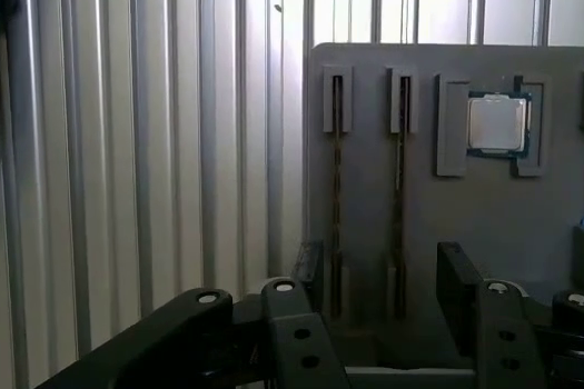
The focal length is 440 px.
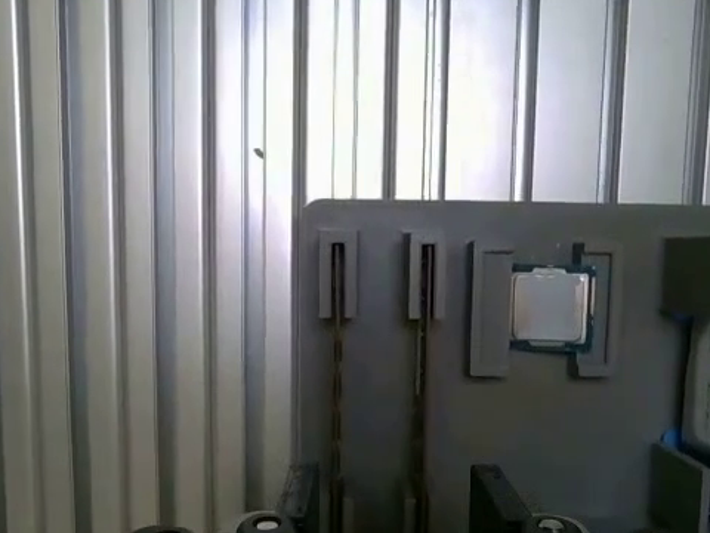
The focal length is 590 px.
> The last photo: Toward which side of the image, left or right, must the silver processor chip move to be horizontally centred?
Left
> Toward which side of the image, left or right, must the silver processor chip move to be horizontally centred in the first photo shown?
Left
